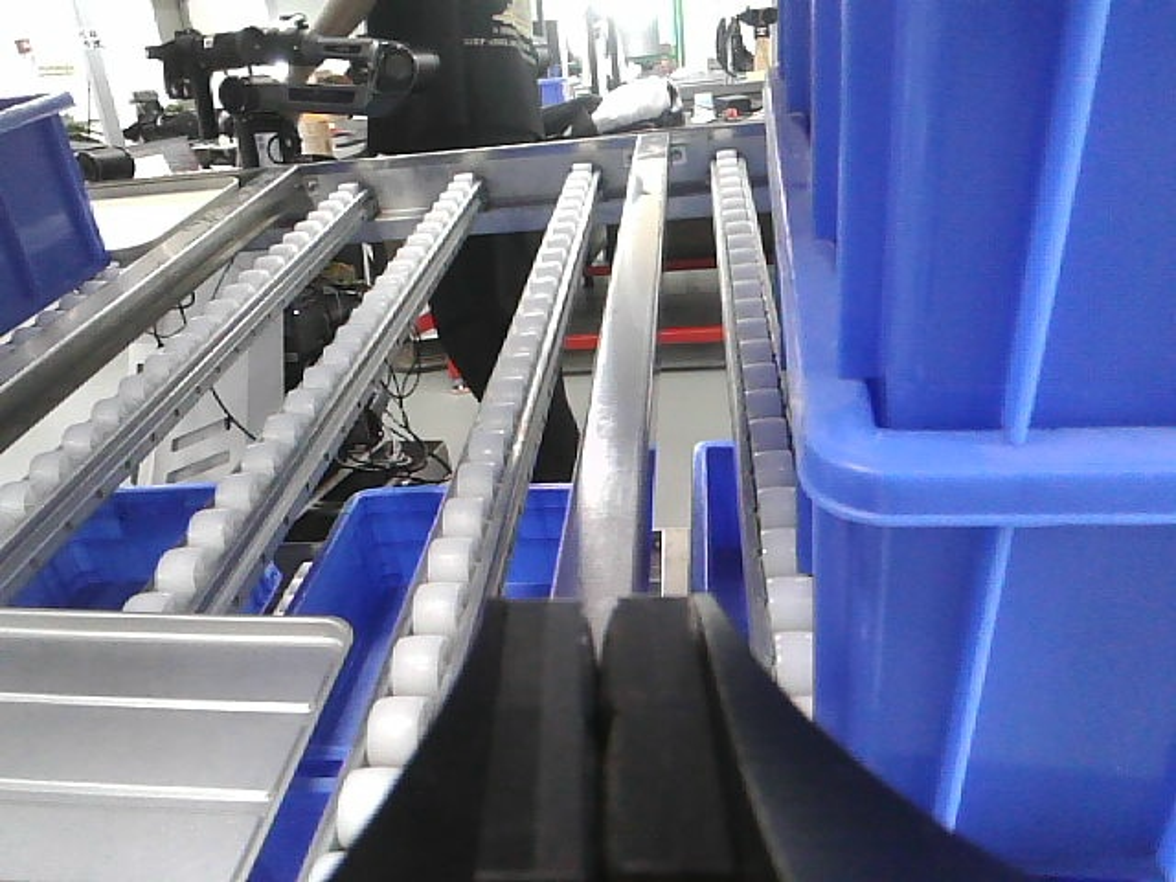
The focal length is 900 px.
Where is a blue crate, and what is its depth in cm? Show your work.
Pixel: (50, 243)
Edge pixels: (54, 96), (54, 300)
Apparent span = 300 − 96 = 204 px
Real span ≈ 19.5 cm
Distance = focal length × real span ÷ apparent span = 900 × 19.5 ÷ 204 = 86.0 cm
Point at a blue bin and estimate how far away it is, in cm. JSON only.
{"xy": [995, 570], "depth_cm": 22.5}
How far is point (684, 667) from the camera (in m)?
0.098
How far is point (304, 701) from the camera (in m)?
0.357
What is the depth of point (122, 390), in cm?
66.3
